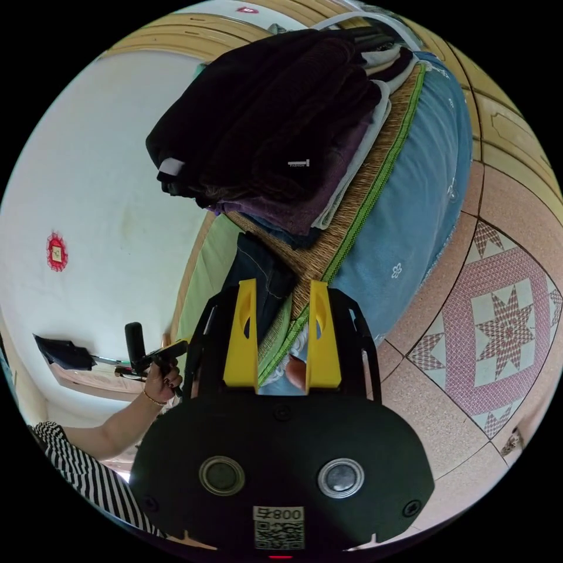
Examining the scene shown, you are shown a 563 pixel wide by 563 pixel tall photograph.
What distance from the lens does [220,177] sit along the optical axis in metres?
0.199

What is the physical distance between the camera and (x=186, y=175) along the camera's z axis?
0.185 meters
